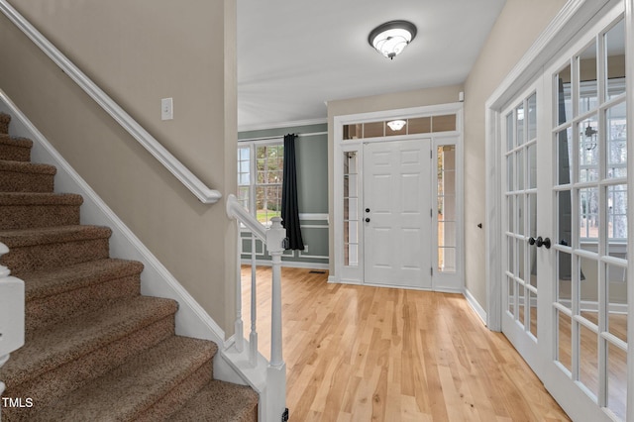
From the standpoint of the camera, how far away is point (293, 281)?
13.9ft

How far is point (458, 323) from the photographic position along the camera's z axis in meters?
2.72

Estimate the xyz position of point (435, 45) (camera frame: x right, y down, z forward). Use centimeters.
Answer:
(109, -153, 269)

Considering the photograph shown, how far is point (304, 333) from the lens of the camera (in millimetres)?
2529

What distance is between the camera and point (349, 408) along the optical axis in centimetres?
160

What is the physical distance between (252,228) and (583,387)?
1.80 metres

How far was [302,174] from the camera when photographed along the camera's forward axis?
16.8 feet

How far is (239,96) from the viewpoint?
396cm

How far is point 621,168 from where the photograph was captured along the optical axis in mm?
1185

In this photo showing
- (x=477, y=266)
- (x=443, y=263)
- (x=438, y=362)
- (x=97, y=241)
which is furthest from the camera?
(x=443, y=263)

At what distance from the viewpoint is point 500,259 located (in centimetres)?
251

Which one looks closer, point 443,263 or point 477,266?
point 477,266

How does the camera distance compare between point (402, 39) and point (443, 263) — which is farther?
point (443, 263)

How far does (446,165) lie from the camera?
3.70 meters

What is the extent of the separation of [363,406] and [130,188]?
5.93 ft

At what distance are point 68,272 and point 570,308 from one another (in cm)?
252

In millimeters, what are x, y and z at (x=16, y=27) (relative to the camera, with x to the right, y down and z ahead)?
(-1964, -1200, 1905)

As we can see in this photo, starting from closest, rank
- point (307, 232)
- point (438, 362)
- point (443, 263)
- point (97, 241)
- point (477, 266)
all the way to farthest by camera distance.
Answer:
1. point (97, 241)
2. point (438, 362)
3. point (477, 266)
4. point (443, 263)
5. point (307, 232)

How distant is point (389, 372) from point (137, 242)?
5.81ft

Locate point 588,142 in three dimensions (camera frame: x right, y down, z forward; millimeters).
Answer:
(1292, -327, 1386)

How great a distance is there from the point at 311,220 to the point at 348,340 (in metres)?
2.87

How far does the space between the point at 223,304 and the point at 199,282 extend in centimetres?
18

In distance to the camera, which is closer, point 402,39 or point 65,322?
point 65,322
